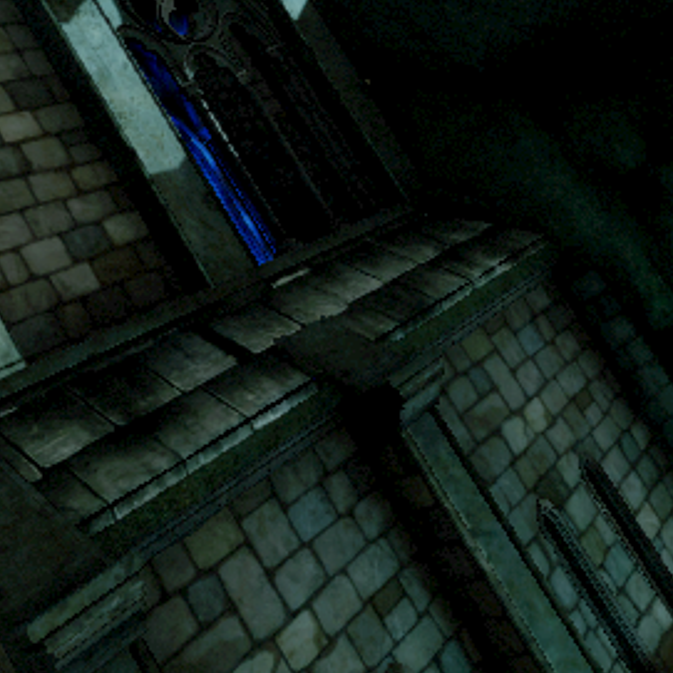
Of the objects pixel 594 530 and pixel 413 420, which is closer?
pixel 413 420

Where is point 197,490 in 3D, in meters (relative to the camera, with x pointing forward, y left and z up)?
(5.95, 0.99, -1.07)

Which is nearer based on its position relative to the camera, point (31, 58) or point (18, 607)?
point (18, 607)

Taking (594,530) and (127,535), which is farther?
(594,530)

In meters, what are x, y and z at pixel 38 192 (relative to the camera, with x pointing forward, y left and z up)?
(7.46, 2.80, 1.39)

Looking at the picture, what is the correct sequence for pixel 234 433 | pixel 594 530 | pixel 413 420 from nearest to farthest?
pixel 234 433 → pixel 413 420 → pixel 594 530

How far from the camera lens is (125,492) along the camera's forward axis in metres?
5.64

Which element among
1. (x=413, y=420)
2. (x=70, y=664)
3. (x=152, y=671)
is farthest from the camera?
(x=413, y=420)

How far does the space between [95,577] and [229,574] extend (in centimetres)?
150

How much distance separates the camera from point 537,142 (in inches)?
366

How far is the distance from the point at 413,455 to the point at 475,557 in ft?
3.08

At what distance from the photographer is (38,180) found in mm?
7507

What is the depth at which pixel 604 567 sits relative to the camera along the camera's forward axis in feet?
27.2

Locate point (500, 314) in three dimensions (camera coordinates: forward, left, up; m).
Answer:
(8.94, -1.86, 0.28)

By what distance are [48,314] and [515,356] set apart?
15.9ft

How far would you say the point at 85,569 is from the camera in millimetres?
5066

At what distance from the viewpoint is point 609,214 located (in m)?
9.34

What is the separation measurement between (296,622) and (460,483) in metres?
1.74

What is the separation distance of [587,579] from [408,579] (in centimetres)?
231

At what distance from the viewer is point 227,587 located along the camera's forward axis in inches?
238

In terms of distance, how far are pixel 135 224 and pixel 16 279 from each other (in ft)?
4.37

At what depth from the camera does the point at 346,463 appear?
7.02m

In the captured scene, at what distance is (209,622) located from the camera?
19.3ft
